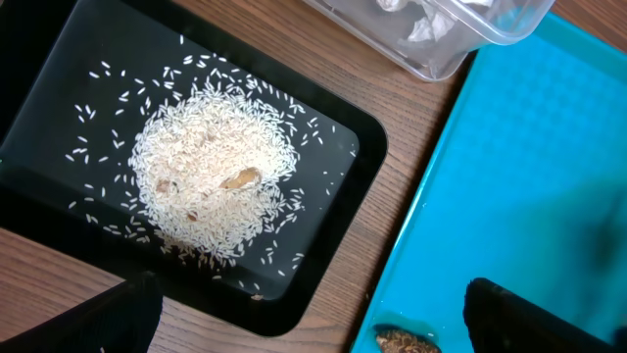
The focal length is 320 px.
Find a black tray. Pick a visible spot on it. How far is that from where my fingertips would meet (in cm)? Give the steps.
Where the fingertips would meet: pixel (311, 290), depth ~ 9.5 cm
Black tray: pixel (49, 68), depth ~ 23.6 cm
Ahead = object depth - fingertip depth = 23.6 - 9.5 = 14.1 cm
Right of the fingertips ~ -19.8 cm
Down from the fingertips ~ -11.6 cm
Straight-line distance = sqrt(ahead**2 + right**2 + down**2) = sqrt(14.1**2 + (-19.8)**2 + (-11.6)**2) = 26.9 cm
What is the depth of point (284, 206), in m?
0.27
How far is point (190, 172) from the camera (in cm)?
25.4
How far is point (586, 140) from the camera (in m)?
0.31
